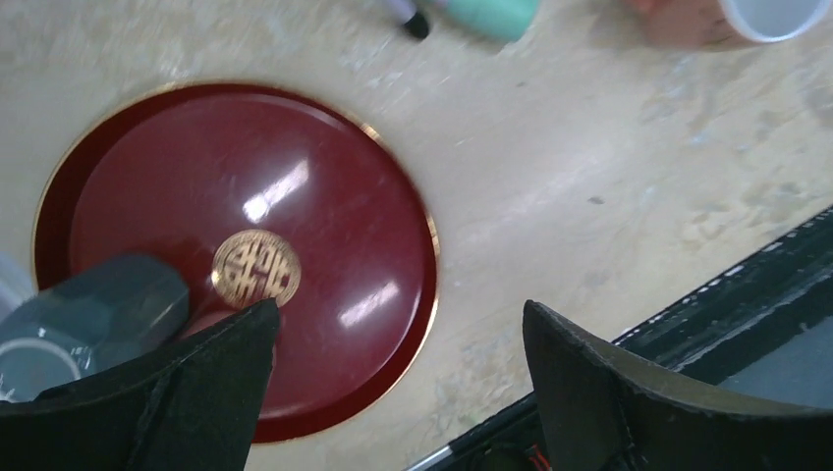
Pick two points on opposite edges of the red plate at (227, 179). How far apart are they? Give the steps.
Actual span ≈ 29.6 cm
Edge pixels: (94, 128), (414, 356)
Span in pixels = √((414 − 94)² + (356 − 128)²) = 393 px
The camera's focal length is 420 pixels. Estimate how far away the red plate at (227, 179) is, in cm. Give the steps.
Distance = focal length × actual span / span in pixels = 420 × 29.6 / 393 = 31.6 cm
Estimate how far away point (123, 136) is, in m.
0.309
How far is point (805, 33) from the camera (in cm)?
37.6
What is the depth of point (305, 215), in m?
0.346
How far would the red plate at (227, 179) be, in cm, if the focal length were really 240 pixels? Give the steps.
Distance = focal length × actual span / span in pixels = 240 × 29.6 / 393 = 18.1 cm
